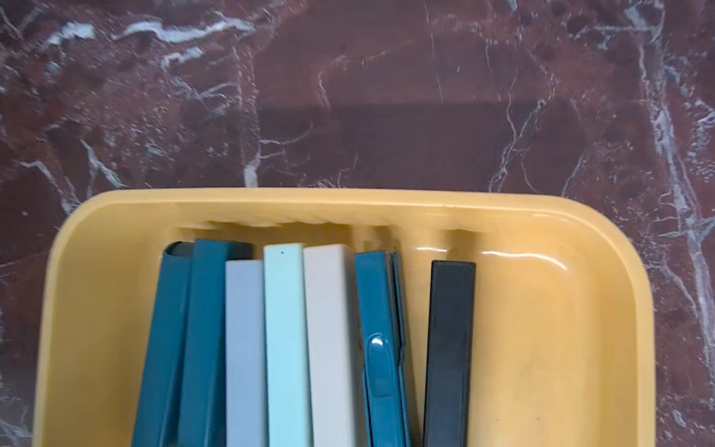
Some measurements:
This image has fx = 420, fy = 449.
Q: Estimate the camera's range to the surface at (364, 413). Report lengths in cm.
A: Somewhere near 26.8 centimeters.
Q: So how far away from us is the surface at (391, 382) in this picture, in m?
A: About 0.251 meters.
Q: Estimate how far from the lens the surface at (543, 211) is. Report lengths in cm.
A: The camera is 19.5 centimeters from the surface at (543, 211).
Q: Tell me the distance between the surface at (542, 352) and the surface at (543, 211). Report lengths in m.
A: ~0.103 meters
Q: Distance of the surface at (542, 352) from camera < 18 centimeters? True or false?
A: False
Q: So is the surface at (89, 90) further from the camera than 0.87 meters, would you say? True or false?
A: False
